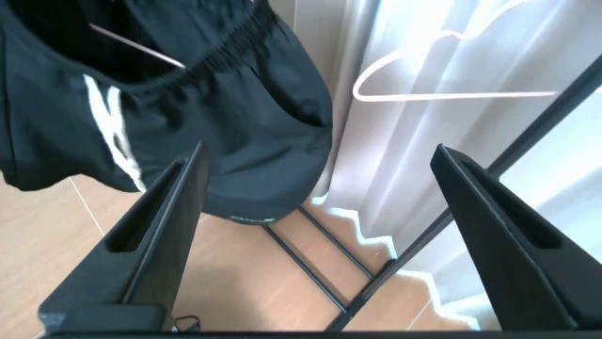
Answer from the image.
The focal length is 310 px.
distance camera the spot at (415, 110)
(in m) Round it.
I'd estimate 0.73 m.

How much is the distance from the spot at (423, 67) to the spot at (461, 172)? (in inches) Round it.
About 24 in apart.

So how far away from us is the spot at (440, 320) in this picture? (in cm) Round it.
Approximately 113 cm.

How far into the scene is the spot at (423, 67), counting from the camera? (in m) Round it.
0.67 m or so.

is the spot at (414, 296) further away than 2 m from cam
nope

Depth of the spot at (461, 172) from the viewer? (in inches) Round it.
The spot at (461, 172) sits about 5 in away.

